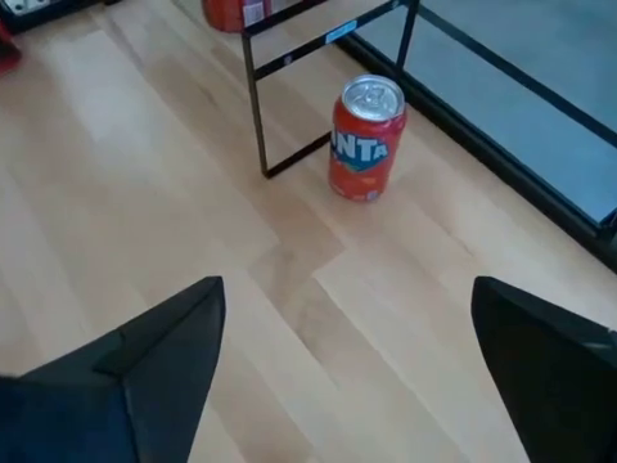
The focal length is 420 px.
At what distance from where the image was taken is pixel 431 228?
0.44m

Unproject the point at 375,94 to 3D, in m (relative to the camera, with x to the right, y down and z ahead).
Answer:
(0.059, -0.119, 0.362)

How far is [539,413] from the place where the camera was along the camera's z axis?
0.270 feet

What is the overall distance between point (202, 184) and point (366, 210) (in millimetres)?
182

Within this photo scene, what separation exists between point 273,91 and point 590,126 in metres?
1.61

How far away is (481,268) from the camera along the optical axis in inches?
16.35

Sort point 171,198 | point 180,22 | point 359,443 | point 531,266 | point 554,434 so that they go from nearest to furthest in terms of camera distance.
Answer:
point 554,434
point 359,443
point 531,266
point 171,198
point 180,22

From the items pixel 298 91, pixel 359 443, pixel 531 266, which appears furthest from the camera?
pixel 298 91

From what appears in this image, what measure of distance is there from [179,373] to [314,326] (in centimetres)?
31.6

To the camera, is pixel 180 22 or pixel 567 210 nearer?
pixel 567 210

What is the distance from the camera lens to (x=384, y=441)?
339 mm

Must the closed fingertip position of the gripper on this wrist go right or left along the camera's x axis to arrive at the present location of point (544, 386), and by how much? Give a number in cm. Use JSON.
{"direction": "right", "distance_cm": 3.4}

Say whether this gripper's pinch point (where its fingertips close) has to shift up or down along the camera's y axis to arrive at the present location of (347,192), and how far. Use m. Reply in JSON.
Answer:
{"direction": "up", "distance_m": 0.059}

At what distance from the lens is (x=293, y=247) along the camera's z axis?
1.394 feet

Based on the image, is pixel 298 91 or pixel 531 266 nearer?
pixel 531 266

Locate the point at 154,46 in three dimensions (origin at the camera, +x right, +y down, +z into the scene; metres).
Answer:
(-0.210, -0.253, 0.571)

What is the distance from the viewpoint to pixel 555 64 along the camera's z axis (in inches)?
71.17

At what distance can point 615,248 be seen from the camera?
1.324ft

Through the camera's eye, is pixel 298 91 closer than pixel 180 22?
Yes

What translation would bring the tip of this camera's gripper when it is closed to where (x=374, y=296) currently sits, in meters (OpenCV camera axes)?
(0.052, 0.044, 0.291)

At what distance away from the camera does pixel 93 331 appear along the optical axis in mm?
381

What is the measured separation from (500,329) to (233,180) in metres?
0.40

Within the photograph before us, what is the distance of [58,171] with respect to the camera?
46.8cm

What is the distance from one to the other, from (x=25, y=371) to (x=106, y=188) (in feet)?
0.64

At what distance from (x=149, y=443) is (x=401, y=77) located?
52.0 centimetres

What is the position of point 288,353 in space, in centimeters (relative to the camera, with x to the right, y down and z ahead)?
(-1.8, 10.8, 37.3)

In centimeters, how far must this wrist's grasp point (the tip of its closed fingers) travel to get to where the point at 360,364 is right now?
28.0
